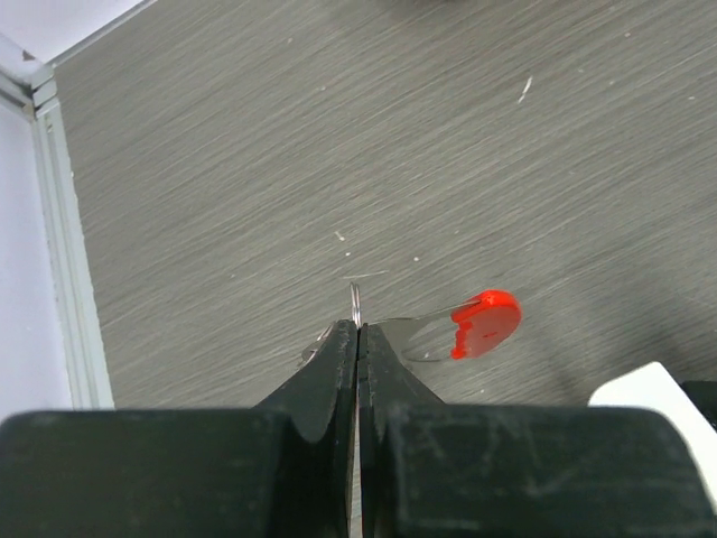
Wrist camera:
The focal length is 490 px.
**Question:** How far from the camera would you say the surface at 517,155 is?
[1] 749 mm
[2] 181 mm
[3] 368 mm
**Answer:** [3]

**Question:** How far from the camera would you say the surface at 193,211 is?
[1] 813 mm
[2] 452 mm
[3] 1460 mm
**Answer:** [2]

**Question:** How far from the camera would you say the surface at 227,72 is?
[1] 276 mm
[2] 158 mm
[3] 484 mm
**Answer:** [3]

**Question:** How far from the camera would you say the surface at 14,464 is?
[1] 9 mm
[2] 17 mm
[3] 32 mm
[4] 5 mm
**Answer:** [3]

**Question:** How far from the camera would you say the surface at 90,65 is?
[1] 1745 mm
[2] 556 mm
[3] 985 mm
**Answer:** [2]

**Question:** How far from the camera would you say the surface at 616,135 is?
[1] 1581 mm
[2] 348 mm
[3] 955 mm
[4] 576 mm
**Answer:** [2]

